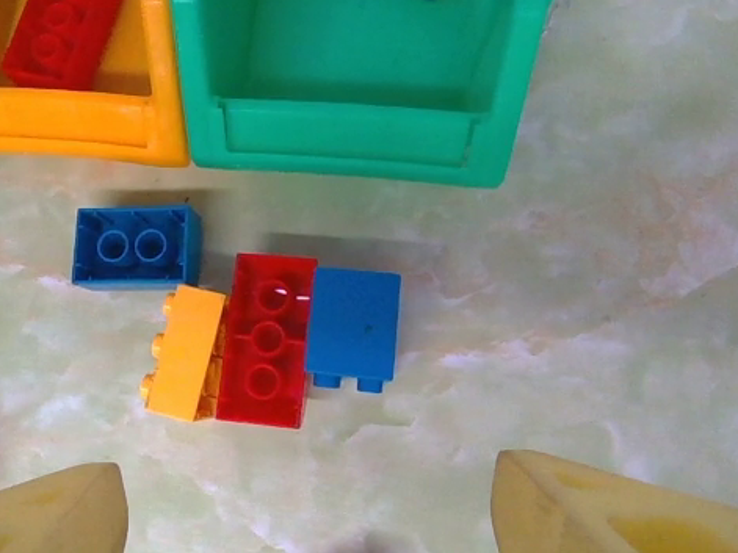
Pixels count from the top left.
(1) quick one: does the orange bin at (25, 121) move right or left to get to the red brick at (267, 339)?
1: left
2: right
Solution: 2
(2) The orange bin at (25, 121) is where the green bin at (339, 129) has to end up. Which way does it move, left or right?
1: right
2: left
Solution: 2
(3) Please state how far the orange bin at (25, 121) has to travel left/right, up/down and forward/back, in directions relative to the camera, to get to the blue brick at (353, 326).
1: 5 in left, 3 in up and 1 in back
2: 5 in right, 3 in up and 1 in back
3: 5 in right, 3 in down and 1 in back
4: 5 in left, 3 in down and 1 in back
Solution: 3
